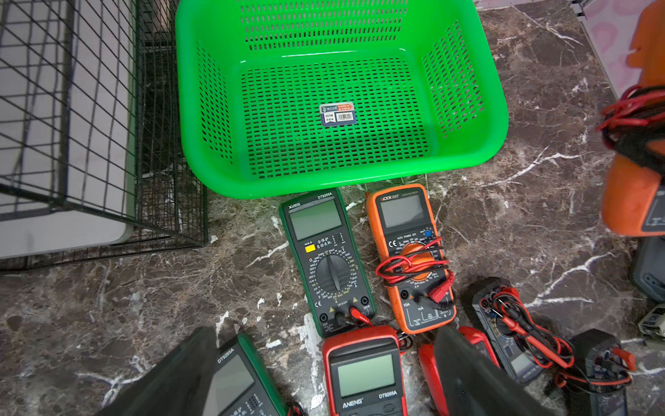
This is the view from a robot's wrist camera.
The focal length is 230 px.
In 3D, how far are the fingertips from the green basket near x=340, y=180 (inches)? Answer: 6.7
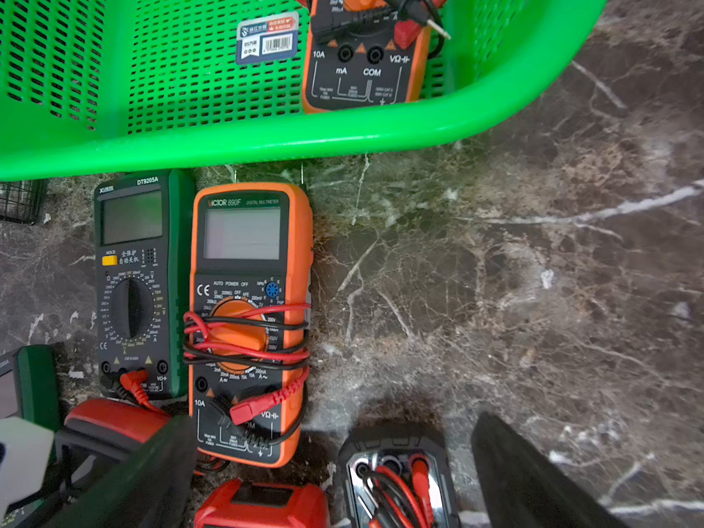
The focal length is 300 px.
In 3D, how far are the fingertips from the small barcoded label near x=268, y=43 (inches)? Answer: 10.4
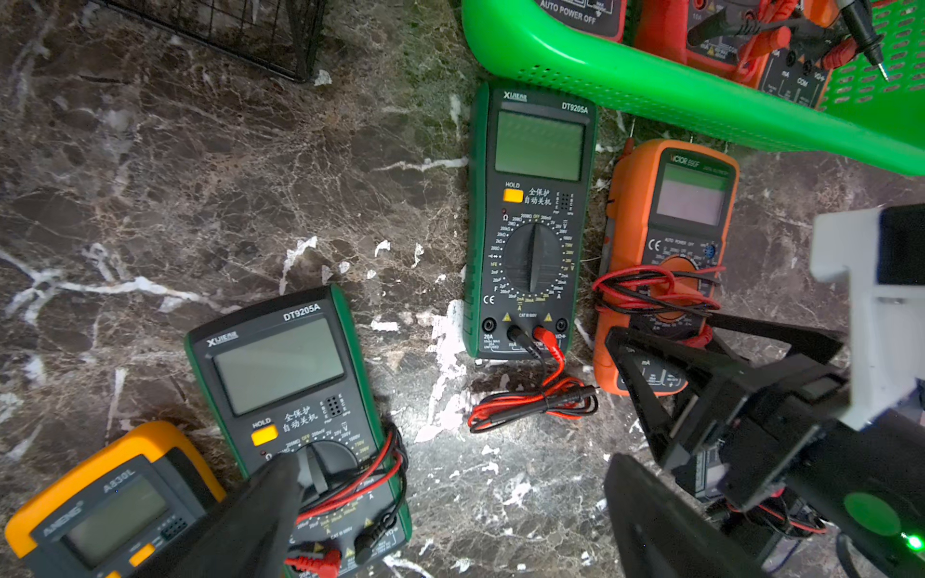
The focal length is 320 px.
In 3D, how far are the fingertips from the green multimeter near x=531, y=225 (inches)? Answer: 6.3
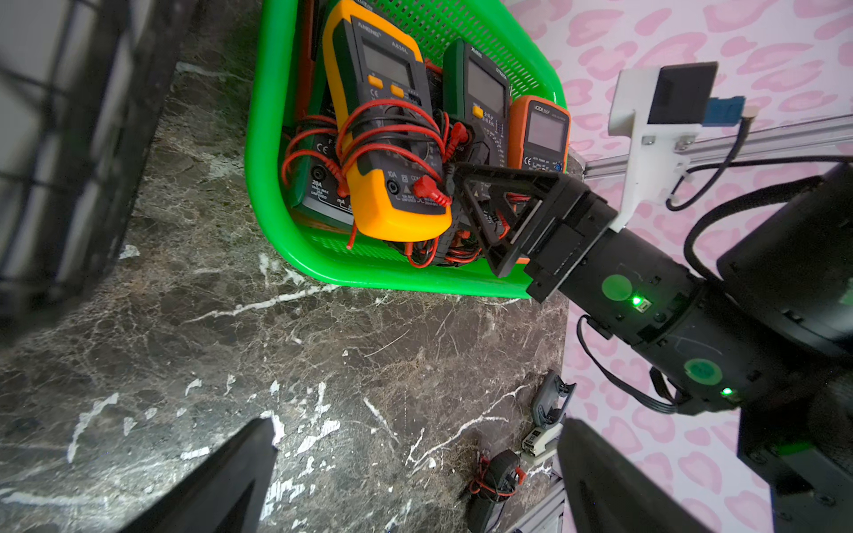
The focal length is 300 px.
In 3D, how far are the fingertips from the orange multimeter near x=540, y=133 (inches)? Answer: 13.3
